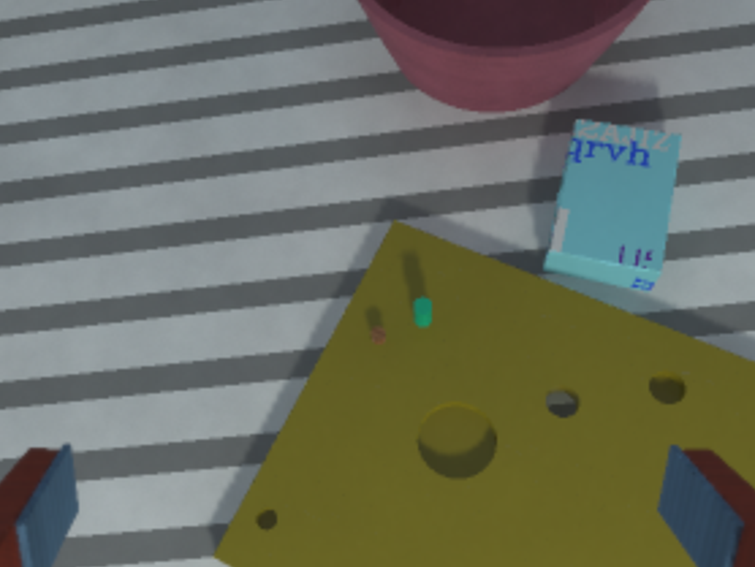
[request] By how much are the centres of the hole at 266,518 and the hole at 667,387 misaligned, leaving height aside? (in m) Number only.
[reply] 0.187
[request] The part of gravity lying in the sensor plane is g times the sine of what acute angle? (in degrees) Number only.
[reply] 25
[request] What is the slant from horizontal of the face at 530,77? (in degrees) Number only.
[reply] 72
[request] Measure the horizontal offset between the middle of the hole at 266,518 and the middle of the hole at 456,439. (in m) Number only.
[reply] 0.092
